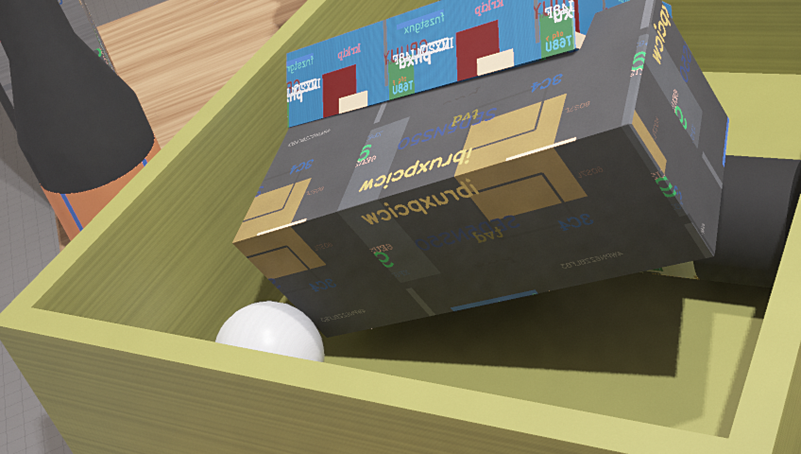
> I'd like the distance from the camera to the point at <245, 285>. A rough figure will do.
Somewhere near 56 centimeters.
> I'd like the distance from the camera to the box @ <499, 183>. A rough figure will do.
Somewhere near 41 centimeters.
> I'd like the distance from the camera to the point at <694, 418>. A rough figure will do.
Somewhere near 46 centimeters.
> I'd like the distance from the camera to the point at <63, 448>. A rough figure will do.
Somewhere near 161 centimeters.
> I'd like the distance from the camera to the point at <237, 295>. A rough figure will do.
Somewhere near 55 centimeters.
